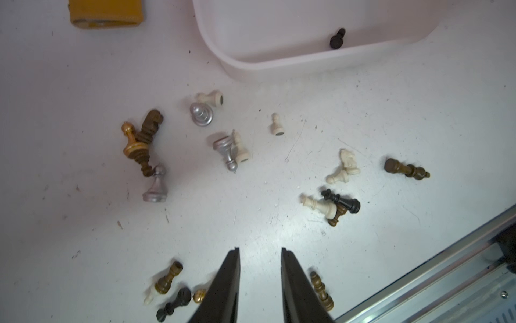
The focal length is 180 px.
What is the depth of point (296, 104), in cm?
23.1
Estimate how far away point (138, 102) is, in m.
0.219
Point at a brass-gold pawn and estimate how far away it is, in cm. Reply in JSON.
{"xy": [319, 285], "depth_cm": 22.5}
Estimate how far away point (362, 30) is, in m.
0.234
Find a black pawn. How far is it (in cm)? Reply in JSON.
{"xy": [336, 42], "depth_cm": 22.9}
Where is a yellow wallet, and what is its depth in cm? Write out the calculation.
Location: (92, 14)
Endpoints: (70, 14), (142, 14)
Size in pixels = 142 - 70 = 72 px
Physical size: about 7.7 cm
Distance = focal length * physical size / size in pixels = 180 * 7.7 / 72 = 19.2 cm
